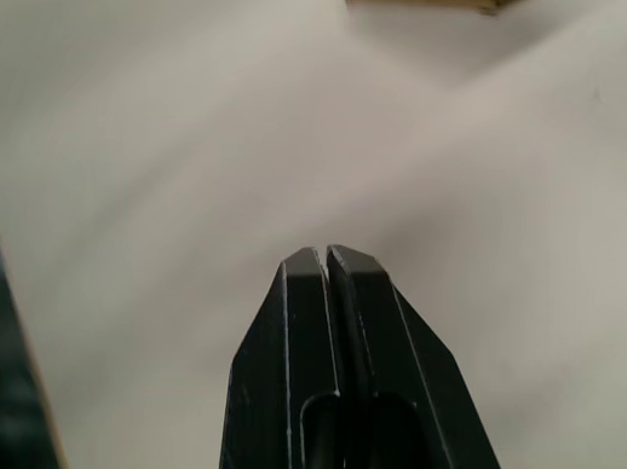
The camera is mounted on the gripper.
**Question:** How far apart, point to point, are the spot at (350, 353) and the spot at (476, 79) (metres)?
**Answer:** 0.19m

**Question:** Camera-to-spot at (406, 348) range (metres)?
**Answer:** 0.07m

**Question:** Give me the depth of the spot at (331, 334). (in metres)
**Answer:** 0.07m

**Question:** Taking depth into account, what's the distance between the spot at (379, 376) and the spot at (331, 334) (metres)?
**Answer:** 0.01m

